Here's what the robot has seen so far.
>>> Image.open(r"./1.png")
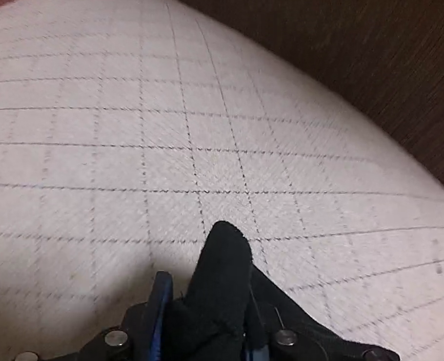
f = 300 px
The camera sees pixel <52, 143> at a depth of 19.2 centimeters.
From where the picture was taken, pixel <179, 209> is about 19.1 centimeters away.
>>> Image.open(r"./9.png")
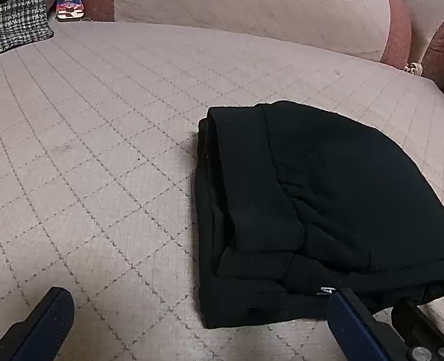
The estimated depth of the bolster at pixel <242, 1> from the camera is 55.9 centimeters.
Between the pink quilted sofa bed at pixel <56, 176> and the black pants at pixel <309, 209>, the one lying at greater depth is the pink quilted sofa bed.
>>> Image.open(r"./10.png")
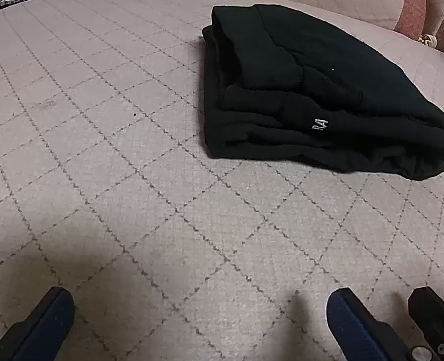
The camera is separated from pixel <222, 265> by 13.7 centimeters.
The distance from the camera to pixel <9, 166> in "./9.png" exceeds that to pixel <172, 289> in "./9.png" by 4.7 centimeters.
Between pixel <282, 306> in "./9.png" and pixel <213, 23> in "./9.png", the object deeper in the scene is pixel <213, 23> in "./9.png".
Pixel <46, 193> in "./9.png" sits 20.3 centimeters from the camera.
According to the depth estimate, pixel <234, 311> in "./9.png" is 15.0 centimeters from the camera.
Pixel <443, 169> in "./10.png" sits 20.4 centimeters from the camera.
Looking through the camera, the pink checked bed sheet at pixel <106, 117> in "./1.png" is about 21.5 centimeters away.
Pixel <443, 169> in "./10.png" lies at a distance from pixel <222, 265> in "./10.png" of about 20.6 centimeters.
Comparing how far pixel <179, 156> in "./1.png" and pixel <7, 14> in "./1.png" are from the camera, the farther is pixel <7, 14> in "./1.png".
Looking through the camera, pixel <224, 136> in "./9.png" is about 20.8 centimeters away.
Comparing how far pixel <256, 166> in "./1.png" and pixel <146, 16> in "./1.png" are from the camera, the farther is pixel <146, 16> in "./1.png".
